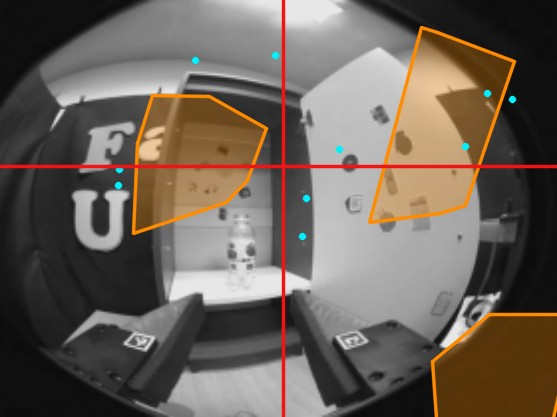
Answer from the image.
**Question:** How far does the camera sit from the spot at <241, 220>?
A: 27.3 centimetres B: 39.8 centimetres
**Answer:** B: 39.8 centimetres

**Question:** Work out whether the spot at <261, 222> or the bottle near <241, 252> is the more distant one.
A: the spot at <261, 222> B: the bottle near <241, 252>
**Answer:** A: the spot at <261, 222>

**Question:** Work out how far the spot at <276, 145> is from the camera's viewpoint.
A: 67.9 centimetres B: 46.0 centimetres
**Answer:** A: 67.9 centimetres

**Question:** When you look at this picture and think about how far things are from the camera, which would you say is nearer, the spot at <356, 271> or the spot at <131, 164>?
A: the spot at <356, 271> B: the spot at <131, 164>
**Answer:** A: the spot at <356, 271>

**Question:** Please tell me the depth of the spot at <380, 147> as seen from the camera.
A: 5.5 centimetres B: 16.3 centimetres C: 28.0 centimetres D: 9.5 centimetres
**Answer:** C: 28.0 centimetres

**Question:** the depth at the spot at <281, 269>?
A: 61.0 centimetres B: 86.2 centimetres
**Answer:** A: 61.0 centimetres

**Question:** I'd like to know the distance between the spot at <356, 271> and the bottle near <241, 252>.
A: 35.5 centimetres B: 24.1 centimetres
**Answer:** B: 24.1 centimetres

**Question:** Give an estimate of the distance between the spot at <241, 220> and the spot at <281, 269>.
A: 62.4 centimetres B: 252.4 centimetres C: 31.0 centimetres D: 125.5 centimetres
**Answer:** C: 31.0 centimetres

